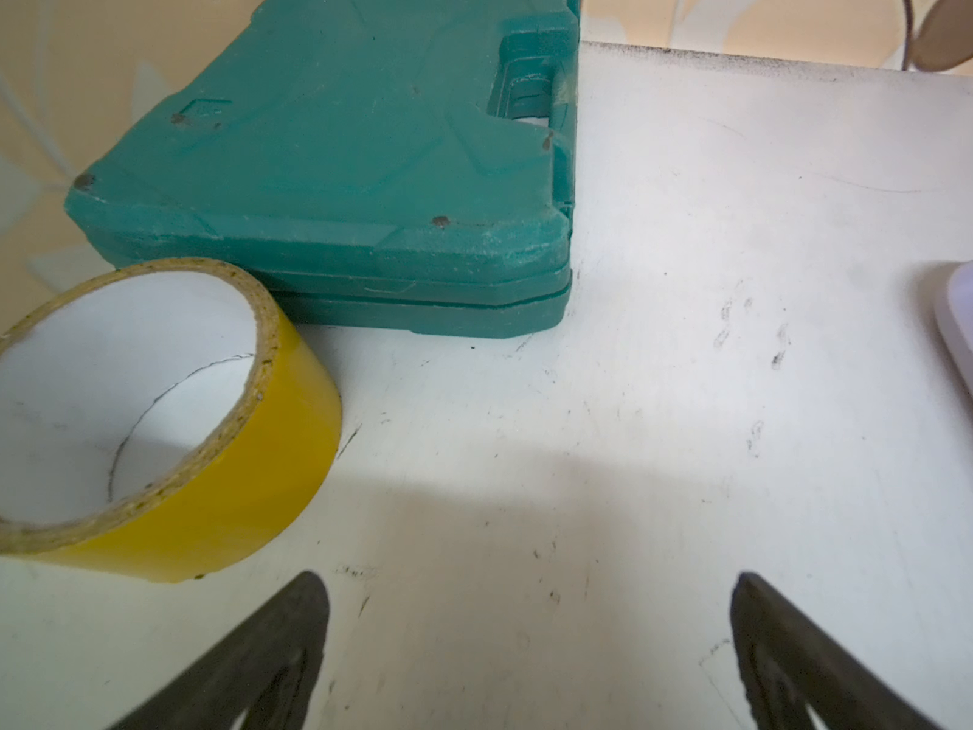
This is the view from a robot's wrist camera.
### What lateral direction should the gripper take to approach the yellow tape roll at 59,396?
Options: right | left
left

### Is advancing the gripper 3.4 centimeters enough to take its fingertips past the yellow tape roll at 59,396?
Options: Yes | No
No

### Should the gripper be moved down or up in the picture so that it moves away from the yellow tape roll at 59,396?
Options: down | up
down

